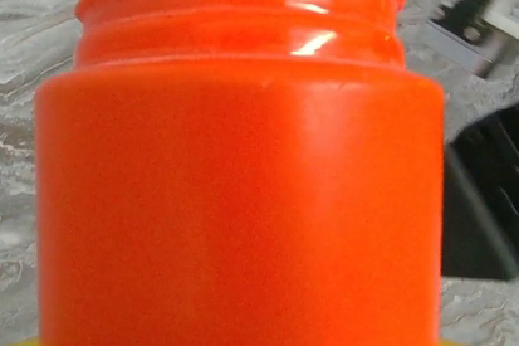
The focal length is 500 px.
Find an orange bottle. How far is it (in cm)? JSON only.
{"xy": [240, 137], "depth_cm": 4.7}
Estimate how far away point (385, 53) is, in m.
0.060
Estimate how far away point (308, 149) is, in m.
0.048
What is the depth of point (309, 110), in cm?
4.8
